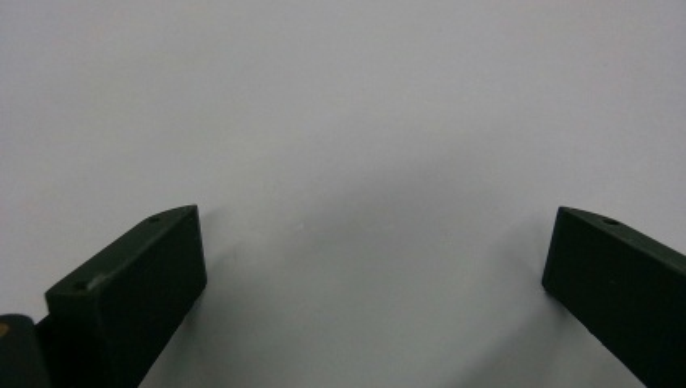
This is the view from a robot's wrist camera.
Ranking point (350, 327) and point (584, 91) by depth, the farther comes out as point (584, 91).
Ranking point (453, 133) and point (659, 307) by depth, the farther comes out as point (453, 133).
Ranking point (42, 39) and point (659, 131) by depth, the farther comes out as point (42, 39).
